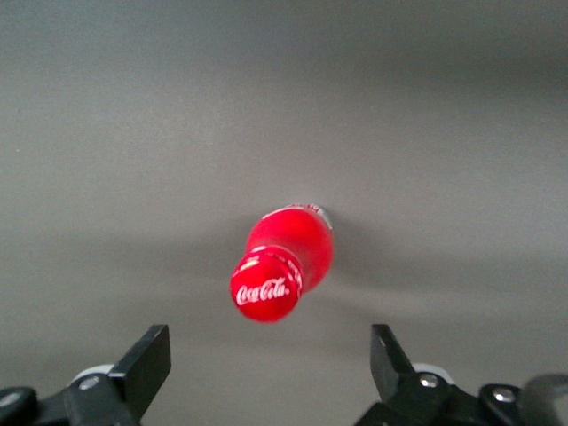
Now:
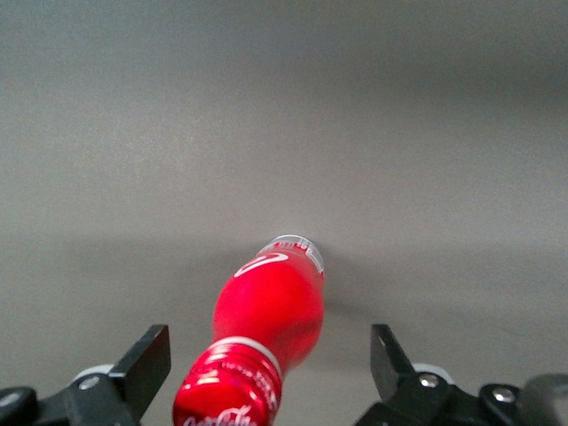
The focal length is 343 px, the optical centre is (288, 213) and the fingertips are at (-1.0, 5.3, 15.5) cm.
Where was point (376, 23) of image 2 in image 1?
[381, 16]
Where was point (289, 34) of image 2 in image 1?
[302, 26]
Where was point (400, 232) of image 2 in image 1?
[402, 200]
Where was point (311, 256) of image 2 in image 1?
[322, 215]
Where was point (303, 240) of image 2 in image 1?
[314, 204]
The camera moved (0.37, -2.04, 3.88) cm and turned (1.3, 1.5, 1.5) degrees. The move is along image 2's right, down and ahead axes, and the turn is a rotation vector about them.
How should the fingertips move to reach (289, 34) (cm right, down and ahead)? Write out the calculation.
In image 1: (302, 26)
Lens distortion: small
With the camera's turn undone = (302, 26) rotated by (-1.3, -1.5, -1.5) degrees = (288, 36)
Shift in y = 36 - 34 = 2 px, too small to triangulate
Depth by eye ≈ 25.8 cm
Right of the camera = (x - centre x) × depth / focal length = (289 - 288) × 25.8 / 343 = 0.1 cm
Down from the camera = (y - centre y) × depth / focal length = (34 - 213) × 25.8 / 343 = -13.5 cm
Offset = (right, down, depth) - fingertips = (0.1, -13.5, 25.8) - (-1.0, 5.3, 15.5) = (1.1, -18.8, 10.3) cm
Between the fingers? no
